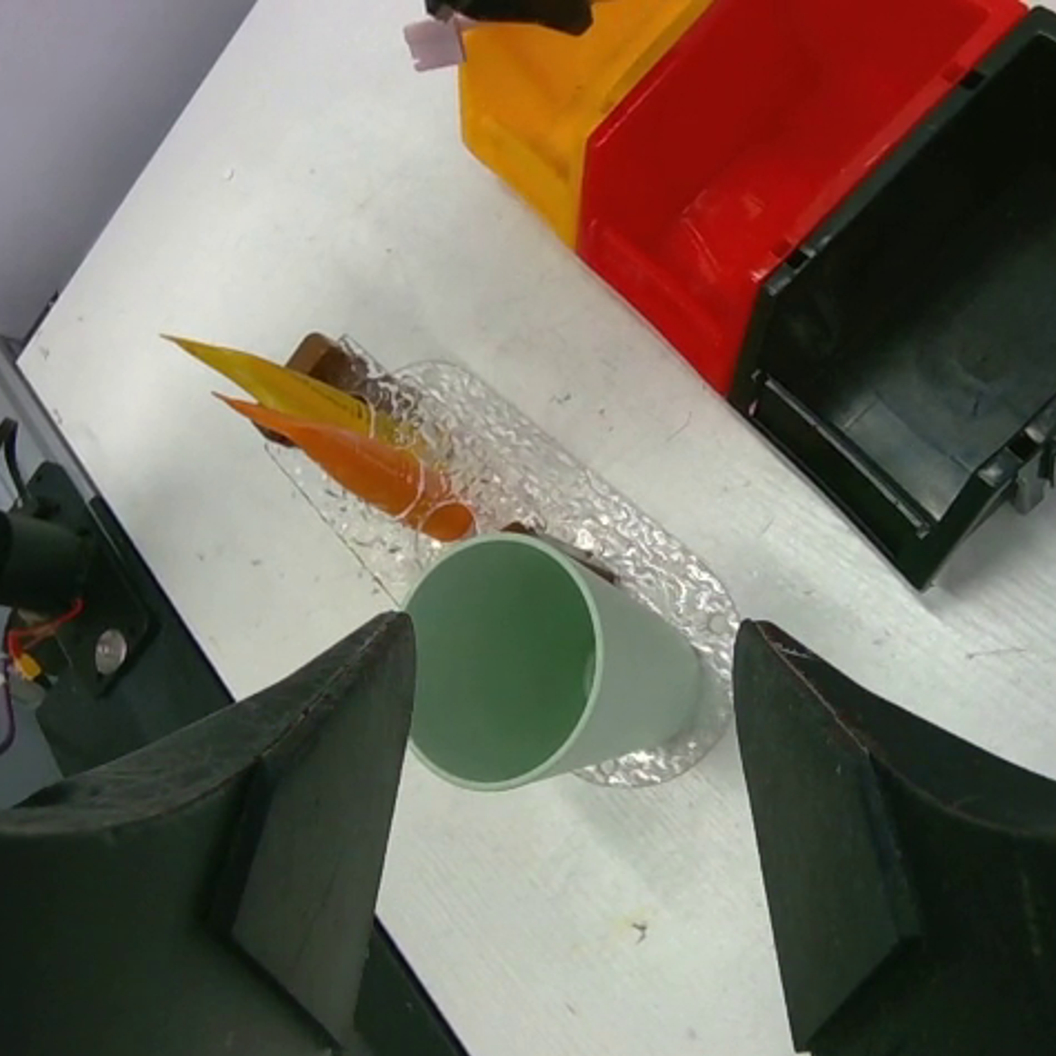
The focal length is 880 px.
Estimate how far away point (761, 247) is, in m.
0.434
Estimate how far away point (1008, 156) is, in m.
0.357
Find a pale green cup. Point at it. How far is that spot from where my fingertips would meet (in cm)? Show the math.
Where the fingertips would meet: at (569, 641), depth: about 14.9 cm
Pale green cup: at (550, 676), depth: about 38.9 cm
Forward = object depth - fingertip depth = 38.9 - 14.9 = 24.0 cm
Right of the fingertips: about -1.3 cm
Down from the fingertips: about 4.6 cm
Straight-line distance = sqrt(forward^2 + right^2 + down^2) = sqrt(24.0^2 + (-1.3)^2 + 4.6^2) = 24.5 cm
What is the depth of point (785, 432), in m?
0.373
